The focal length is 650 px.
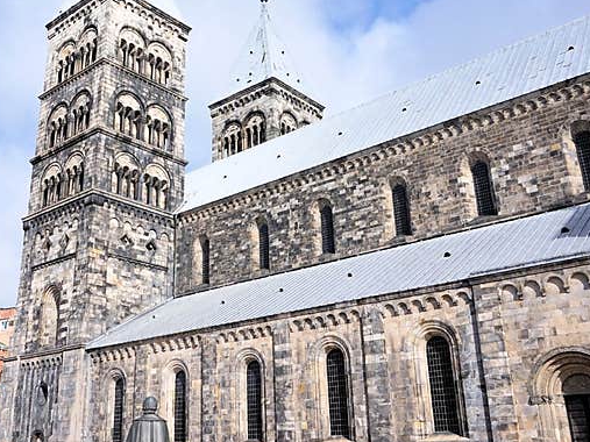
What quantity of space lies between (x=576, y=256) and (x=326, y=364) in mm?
9368

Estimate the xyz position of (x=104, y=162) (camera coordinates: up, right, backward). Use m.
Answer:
(3.30, -10.74, -35.44)

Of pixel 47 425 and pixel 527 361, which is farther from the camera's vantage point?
pixel 47 425

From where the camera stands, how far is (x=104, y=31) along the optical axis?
3849cm

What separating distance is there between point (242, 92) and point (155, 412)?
145ft

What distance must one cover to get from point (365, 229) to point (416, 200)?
8.59 feet

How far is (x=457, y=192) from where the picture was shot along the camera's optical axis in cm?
2707

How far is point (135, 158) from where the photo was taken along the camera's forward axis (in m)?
37.6

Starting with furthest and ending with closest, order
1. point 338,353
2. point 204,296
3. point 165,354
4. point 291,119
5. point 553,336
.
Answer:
point 291,119
point 204,296
point 165,354
point 338,353
point 553,336

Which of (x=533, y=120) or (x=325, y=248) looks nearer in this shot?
(x=533, y=120)

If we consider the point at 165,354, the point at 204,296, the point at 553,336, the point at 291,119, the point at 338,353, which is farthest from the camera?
the point at 291,119

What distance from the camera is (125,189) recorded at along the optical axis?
36.4 m

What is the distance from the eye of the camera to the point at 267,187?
33.5m

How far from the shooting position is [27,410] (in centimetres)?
3273

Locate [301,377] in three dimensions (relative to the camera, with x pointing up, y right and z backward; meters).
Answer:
(-5.83, 0.22, -24.13)

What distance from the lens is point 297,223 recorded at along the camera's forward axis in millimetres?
31866

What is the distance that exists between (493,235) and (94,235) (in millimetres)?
20226

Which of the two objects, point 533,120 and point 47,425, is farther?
point 47,425

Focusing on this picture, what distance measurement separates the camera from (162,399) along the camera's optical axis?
28182 mm

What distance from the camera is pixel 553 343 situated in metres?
19.1

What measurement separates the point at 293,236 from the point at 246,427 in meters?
9.91

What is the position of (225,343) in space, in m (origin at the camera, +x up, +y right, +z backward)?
(-5.09, -2.93, -26.60)

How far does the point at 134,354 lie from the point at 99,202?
30.2 ft
